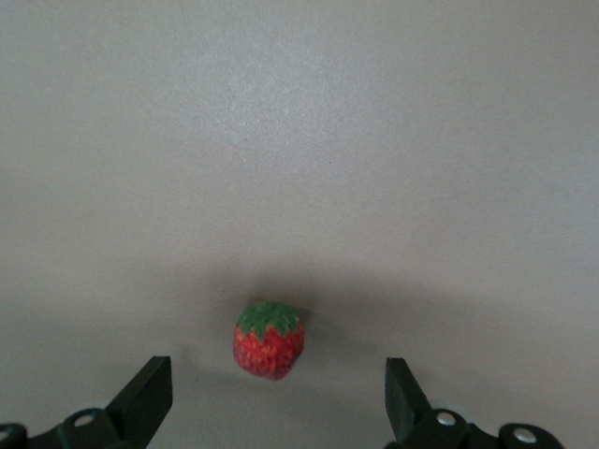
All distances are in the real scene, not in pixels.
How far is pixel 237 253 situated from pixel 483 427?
0.485 feet

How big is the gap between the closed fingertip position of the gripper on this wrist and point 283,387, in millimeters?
21

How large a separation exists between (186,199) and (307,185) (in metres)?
0.06

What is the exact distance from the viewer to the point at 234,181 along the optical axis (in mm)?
170

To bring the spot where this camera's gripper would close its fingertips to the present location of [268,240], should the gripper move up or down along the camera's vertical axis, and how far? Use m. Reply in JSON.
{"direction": "up", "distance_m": 0.056}

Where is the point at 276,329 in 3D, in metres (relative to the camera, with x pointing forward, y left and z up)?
(0.152, 0.011, -0.042)

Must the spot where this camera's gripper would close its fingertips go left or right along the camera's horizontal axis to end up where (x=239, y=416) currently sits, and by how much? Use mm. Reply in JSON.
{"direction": "left", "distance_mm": 21}

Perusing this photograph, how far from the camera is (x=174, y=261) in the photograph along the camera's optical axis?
0.17m

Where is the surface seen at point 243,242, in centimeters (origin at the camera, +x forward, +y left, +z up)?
(17.2, 2.8, -0.7)

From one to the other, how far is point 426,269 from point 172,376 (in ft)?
0.44

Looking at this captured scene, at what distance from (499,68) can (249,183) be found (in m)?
0.13

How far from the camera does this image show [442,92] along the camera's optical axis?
16.6 centimetres

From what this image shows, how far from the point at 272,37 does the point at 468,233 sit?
0.13m

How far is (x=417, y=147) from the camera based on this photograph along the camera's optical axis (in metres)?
0.17

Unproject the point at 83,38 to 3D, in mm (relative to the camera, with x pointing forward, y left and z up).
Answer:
(166, 101, 88)

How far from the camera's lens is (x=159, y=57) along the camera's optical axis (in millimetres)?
167

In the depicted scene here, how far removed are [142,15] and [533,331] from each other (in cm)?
23.7

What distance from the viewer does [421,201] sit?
6.69 inches

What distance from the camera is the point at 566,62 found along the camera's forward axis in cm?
16.4

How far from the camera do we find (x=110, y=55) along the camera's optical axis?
0.17 m

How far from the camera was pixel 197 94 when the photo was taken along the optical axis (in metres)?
0.17

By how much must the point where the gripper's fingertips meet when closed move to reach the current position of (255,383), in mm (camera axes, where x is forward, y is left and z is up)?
(13, 13, -14)
